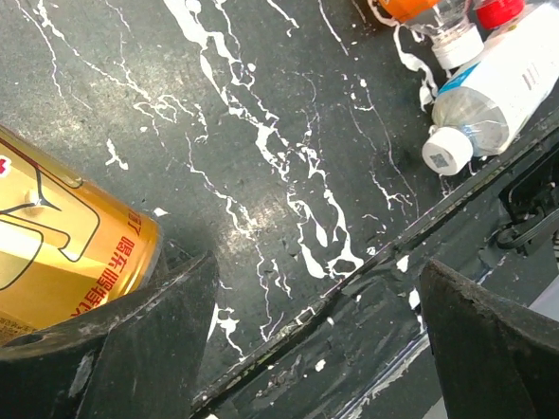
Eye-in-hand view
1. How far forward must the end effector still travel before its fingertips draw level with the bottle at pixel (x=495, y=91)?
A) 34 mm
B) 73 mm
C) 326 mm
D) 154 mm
D
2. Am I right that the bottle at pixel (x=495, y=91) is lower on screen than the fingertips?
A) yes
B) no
B
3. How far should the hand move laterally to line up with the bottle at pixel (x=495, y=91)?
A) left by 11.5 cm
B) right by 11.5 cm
B
